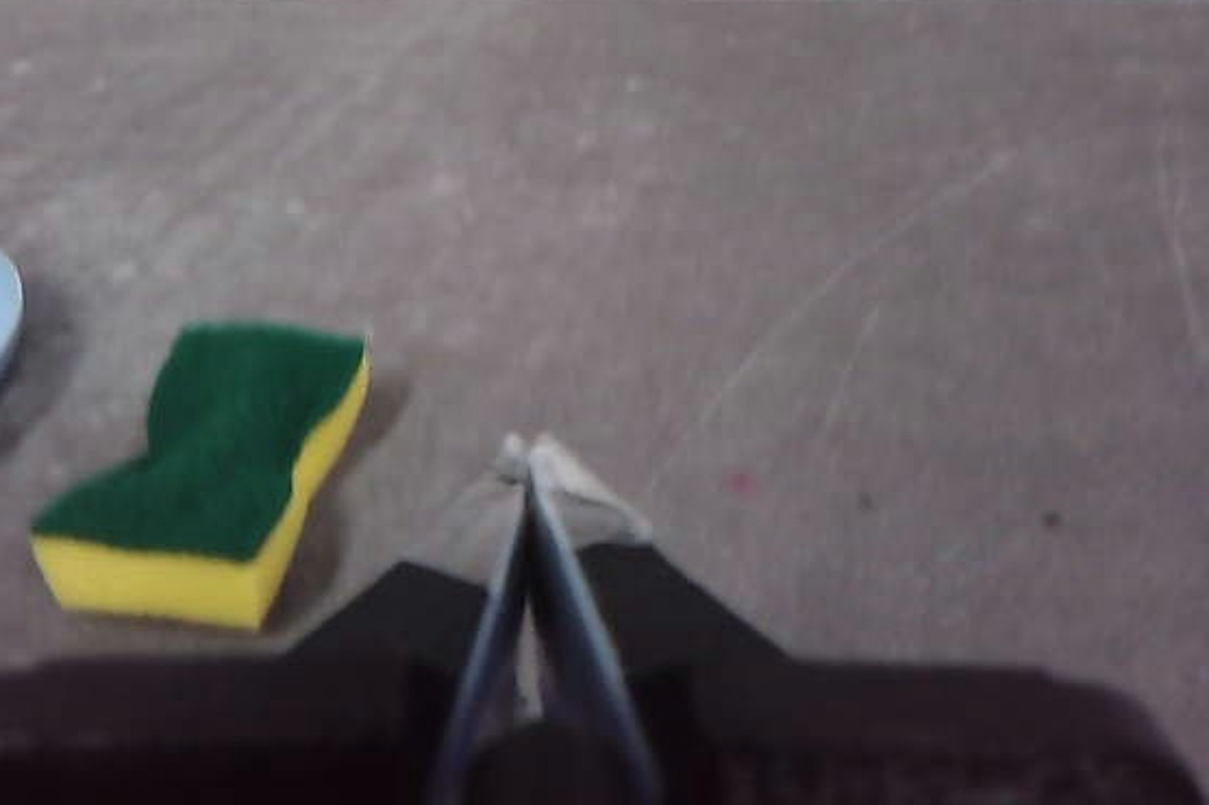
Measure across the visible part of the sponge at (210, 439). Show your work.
True size ≈ 10.0 cm
Opposite edges: (129, 614), (265, 322)
Apparent size = √((265 − 129)² + (614 − 322)²) = 322 px
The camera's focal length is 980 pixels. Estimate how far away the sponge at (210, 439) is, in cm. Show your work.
Distance from the camera = focal length × true size / apparent size = 980 × 10.0 / 322 = 30.4 cm
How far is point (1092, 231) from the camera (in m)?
0.428
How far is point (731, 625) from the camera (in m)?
0.087
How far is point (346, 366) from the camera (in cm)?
32.9
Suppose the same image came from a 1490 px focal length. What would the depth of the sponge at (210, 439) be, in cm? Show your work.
Distance from the camera = focal length × true size / apparent size = 1490 × 10.0 / 322 = 46.3 cm
